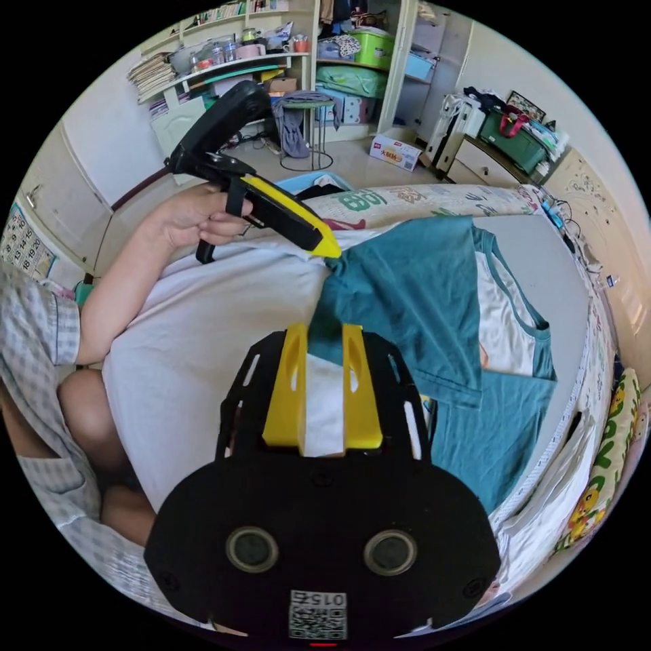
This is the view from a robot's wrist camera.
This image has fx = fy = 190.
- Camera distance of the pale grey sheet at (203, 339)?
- Looks like 245 millimeters.
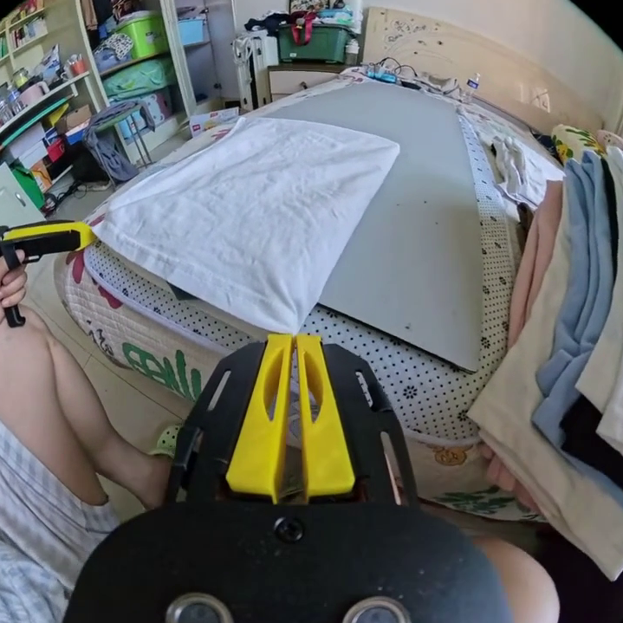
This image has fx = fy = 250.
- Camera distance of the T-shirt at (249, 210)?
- Looks like 304 millimeters.
